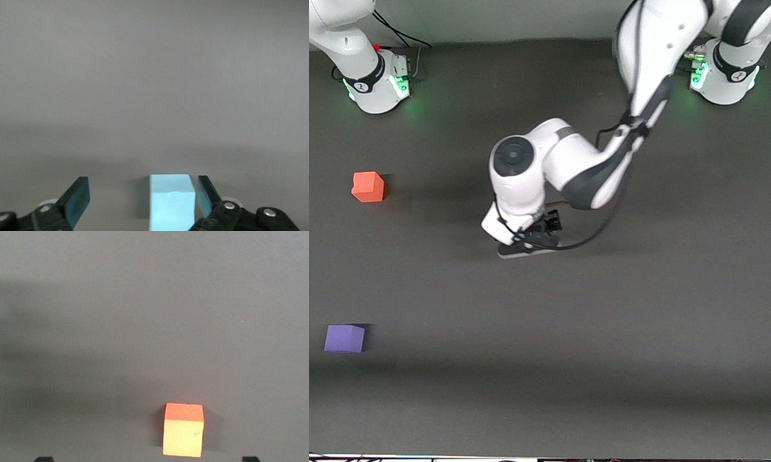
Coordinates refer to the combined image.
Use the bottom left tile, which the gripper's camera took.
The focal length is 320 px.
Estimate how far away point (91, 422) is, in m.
0.56
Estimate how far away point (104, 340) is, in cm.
52.1
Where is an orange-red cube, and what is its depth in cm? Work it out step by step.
Position in the image: (183, 429)
Edge pixels: (181, 456), (185, 404)
Size in the image = sqrt((185 - 181)**2 + (456 - 404)**2) = 52 px
Physical size ~ 8.4 cm
Depth = focal length * physical size / size in the image = 320 * 8.4 / 52 = 51.7 cm
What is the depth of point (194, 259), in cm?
48.0
